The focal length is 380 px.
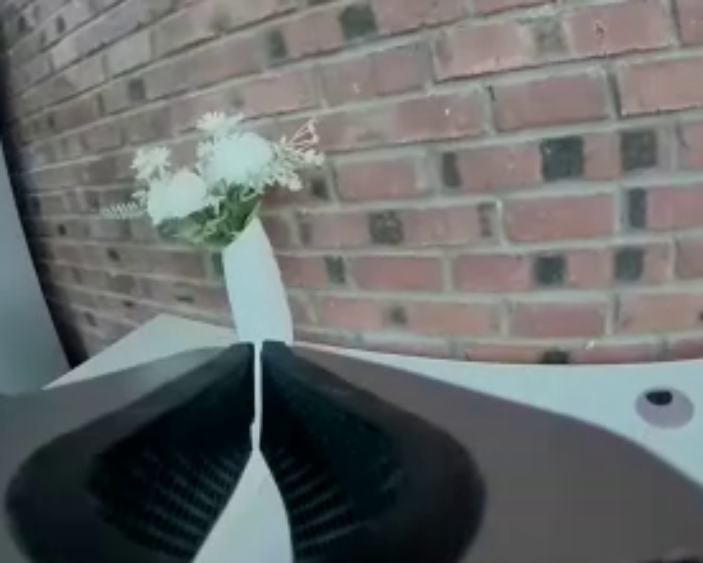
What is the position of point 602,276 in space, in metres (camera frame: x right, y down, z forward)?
(0.267, 0.008, 0.403)

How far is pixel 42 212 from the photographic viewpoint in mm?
716

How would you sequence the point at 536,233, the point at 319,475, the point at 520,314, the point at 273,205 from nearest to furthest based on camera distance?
the point at 319,475 < the point at 536,233 < the point at 520,314 < the point at 273,205

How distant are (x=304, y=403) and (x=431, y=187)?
0.356m

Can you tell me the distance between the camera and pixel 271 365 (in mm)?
109

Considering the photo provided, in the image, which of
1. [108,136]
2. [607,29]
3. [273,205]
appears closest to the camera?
[607,29]

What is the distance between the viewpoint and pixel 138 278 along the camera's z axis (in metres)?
0.663

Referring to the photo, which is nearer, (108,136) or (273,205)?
(273,205)

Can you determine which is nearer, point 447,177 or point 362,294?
point 447,177

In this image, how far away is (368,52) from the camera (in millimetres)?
362

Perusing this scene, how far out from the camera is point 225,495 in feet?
0.348

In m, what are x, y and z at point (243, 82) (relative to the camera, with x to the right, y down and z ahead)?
(-0.130, -0.243, 0.419)

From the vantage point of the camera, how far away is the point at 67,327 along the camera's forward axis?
884mm

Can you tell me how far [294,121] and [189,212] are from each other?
0.584 ft

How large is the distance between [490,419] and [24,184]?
104.2cm

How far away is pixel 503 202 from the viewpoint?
1.309 feet

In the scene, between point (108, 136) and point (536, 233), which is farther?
point (108, 136)

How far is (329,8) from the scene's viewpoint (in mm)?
346

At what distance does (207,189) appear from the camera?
0.336m

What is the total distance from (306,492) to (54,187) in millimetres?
858

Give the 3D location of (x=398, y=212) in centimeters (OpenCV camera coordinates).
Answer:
(5.4, -7.6, 44.0)

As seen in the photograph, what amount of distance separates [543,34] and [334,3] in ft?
0.719

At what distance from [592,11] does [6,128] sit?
3.726 ft
